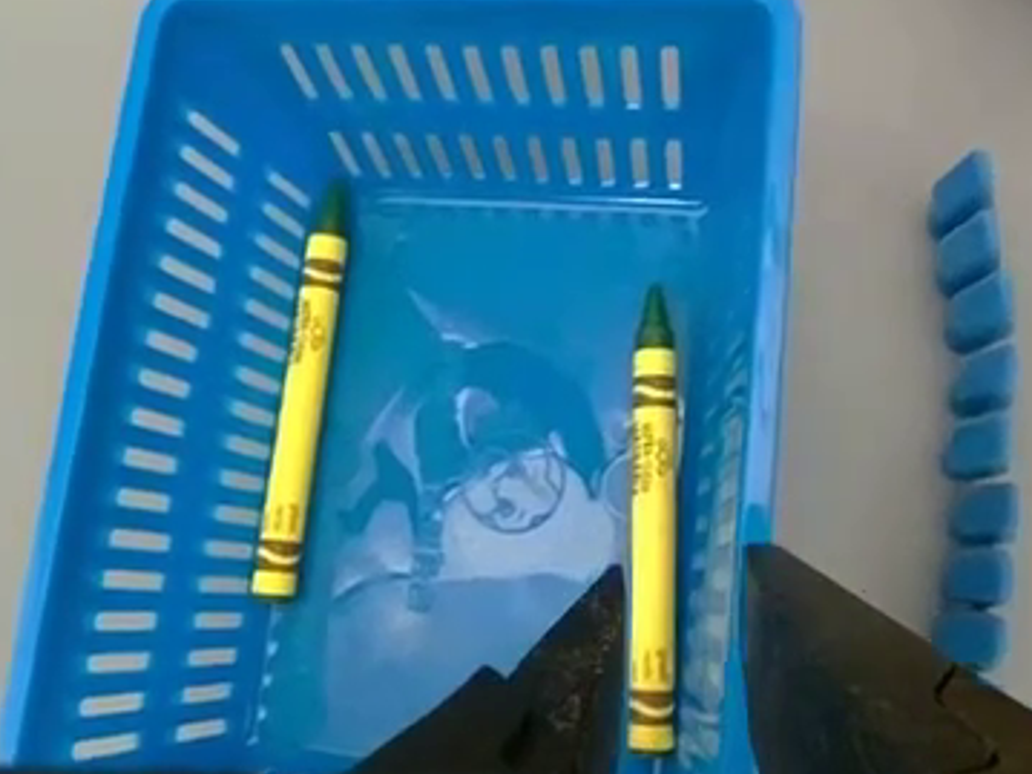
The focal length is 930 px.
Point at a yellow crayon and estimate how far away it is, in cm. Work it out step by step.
Pixel: (323, 266)
Edges: (272, 598), (334, 185)
Apparent size = √((334 − 272)² + (598 − 185)²) = 418 px
True size ≈ 8.9 cm
Depth = focal length × true size / apparent size = 930 × 8.9 / 418 = 19.8 cm
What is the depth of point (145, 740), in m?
0.166
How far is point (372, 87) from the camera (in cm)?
17.5
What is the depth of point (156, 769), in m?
0.169
